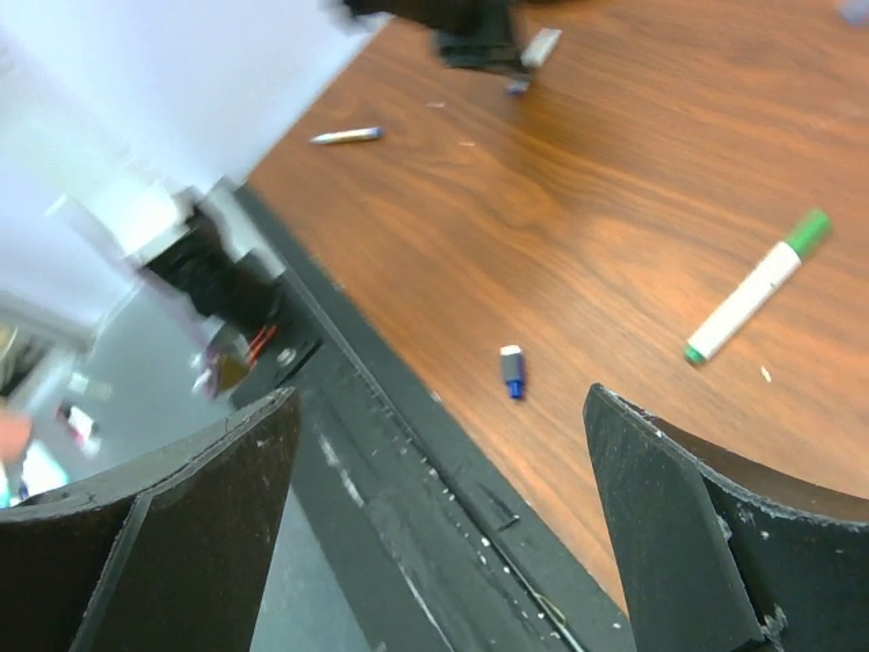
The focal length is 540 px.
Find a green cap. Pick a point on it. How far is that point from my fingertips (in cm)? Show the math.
Where the fingertips would meet: at (440, 398), depth ≈ 14.9 cm
Green cap: at (812, 230), depth ≈ 33.1 cm
Ahead = object depth − fingertip depth = 33.1 − 14.9 = 18.2 cm
Right of the fingertips ≈ 23.2 cm
Down from the fingertips ≈ -8.3 cm
Total distance = √(ahead² + right² + down²) = √(18.2² + 23.2² + (-8.3)²) = 30.6 cm
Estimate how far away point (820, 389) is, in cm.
30.2
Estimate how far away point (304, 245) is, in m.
0.607
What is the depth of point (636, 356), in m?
0.364
